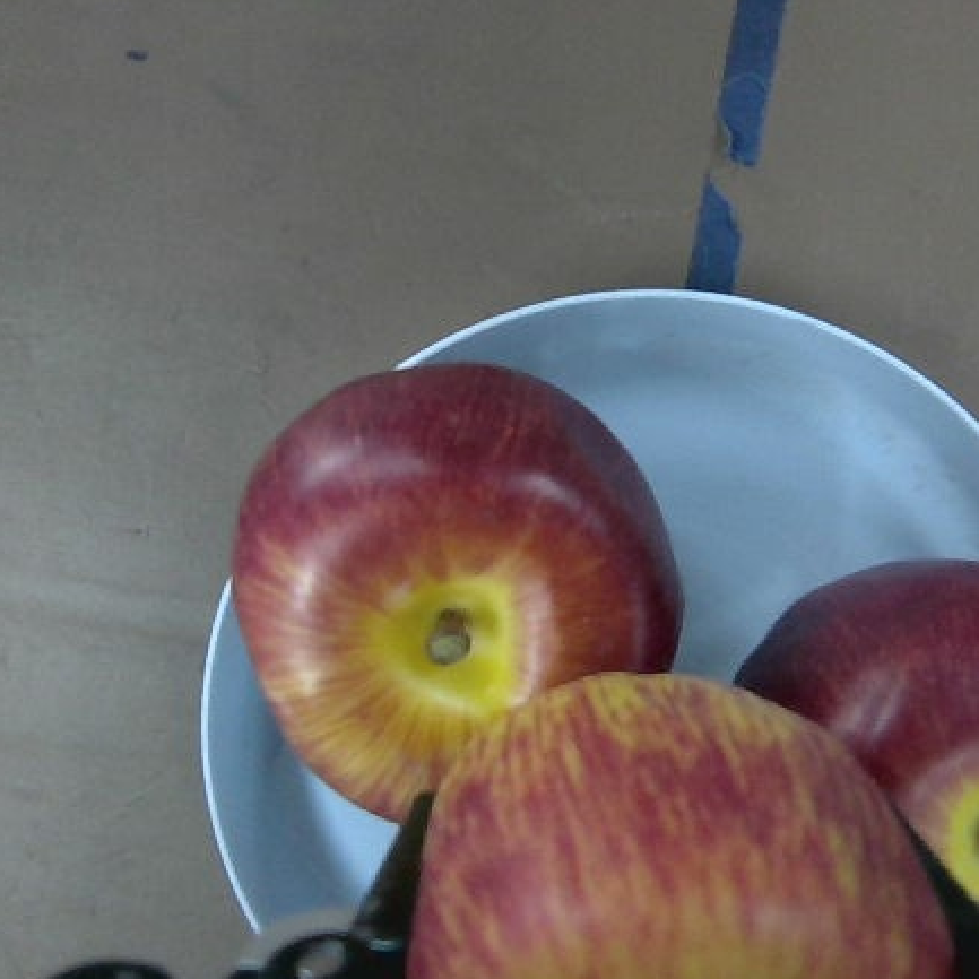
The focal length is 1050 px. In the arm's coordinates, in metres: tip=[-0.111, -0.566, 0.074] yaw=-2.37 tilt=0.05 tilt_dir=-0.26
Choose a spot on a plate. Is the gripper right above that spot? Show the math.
Plate: pixel (803, 462)
Going straight down, the gripper lands at: (634, 712)
Offset right in the picture: about 0.036 m
Offset up in the picture: about 0.056 m
Picture right, in the arm's axes = (cos(yaw), sin(yaw)) = (cos(-2.37), sin(-2.37)) = (-0.717, -0.697)
Picture up, in the arm's axes = (-sin(yaw), cos(yaw)) = (0.697, -0.717)
Move = offset right * picture right + offset up * picture up = 0.036 * (-0.717, -0.697) + 0.056 * (0.697, -0.717) = (0.013, -0.065) m
New position = tip + move = (-0.111, -0.566) + (0.013, -0.065) = (-0.098, -0.631) m
Length of the move = sqrt(0.013^2 + (-0.065)^2) = 0.066 m
Lined up (within 0.02 m)? 0.066 >= 0.02, so no
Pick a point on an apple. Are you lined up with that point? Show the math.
Apple: pixel (453, 548)
Going straight down, the gripper lands at: (634, 712)
Offset right in the picture: about -0.029 m
Offset up in the picture: about 0.048 m
Picture right, in the arm's axes = (cos(yaw), sin(yaw)) = (cos(-2.37), sin(-2.37)) = (-0.717, -0.697)
Picture up, in the arm's axes = (-sin(yaw), cos(yaw)) = (0.697, -0.717)
Move = offset right * picture right + offset up * picture up = -0.029 * (-0.717, -0.697) + 0.048 * (0.697, -0.717) = (0.054, -0.014) m
New position = tip + move = (-0.111, -0.566) + (0.054, -0.014) = (-0.057, -0.580) m
Length of the move = sqrt(0.054^2 + (-0.014)^2) = 0.056 m
Lined up (within 0.02 m)? 0.056 >= 0.02, so no
